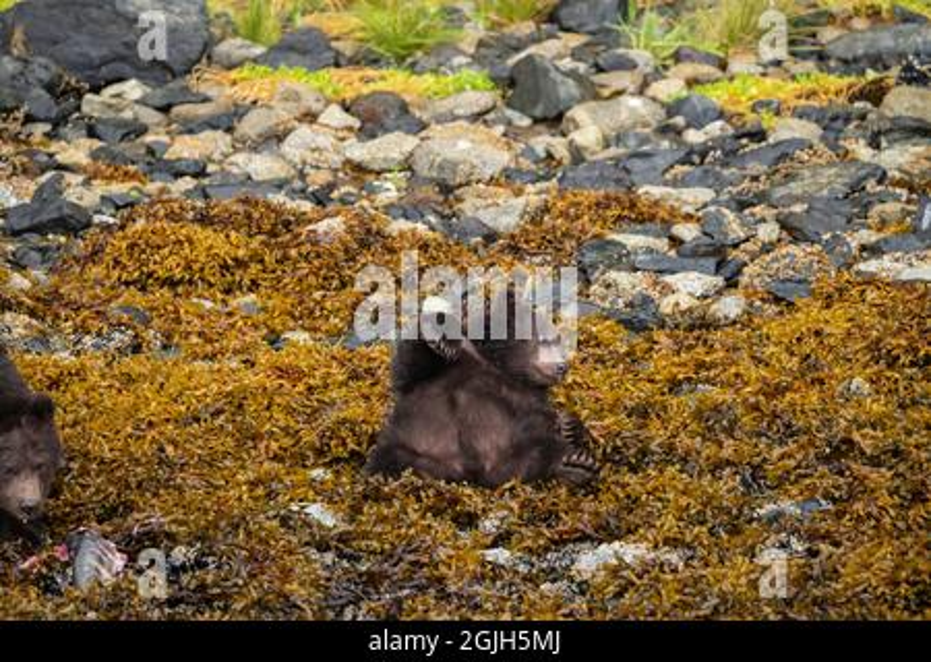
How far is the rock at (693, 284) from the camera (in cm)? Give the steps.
Edge pixels: (662, 277), (721, 289)
Physical size ≈ 34.7 cm
Size in pixels = √((721 − 662)² + (289 − 277)²) = 60 px
Focal length ≈ 1550 px
Depth = focal length × physical size ÷ size in pixels = 1550 × 34.7 ÷ 60 = 896.4 cm
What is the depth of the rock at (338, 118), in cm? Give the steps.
Edge pixels: (320, 112), (360, 125)
Physical size ≈ 34.7 cm
Size in pixels = √((360 − 320)² + (125 − 112)²) = 42 px
Depth = focal length × physical size ÷ size in pixels = 1550 × 34.7 ÷ 42 = 1280.6 cm
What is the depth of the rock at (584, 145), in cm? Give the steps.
Edge pixels: (569, 148), (604, 136)
Physical size ≈ 28.7 cm
Size in pixels = √((604 − 569)² + (148 − 136)²) = 37 px
Depth = focal length × physical size ÷ size in pixels = 1550 × 28.7 ÷ 37 = 1202.3 cm
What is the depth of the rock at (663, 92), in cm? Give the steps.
Edge pixels: (645, 95), (687, 85)
Physical size ≈ 37.6 cm
Size in pixels = √((687 − 645)² + (95 − 85)²) = 43 px
Depth = focal length × physical size ÷ size in pixels = 1550 × 37.6 ÷ 43 = 1355.3 cm
